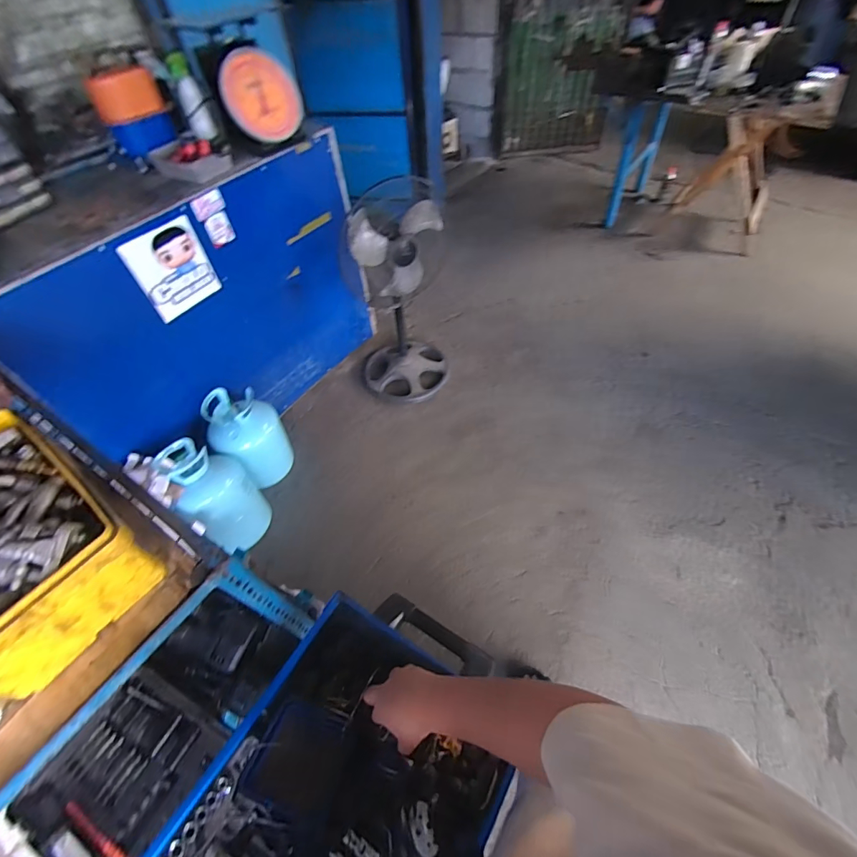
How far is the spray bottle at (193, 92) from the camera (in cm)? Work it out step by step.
Edge pixels: (171, 52), (211, 142)
Physical size ≈ 32.6 cm
Size in pixels = √((211 − 171)² + (142 − 52)²) = 98 px
Focal length ≈ 420 px
Depth = focal length × physical size / size in pixels = 420 × 32.6 / 98 = 139.7 cm
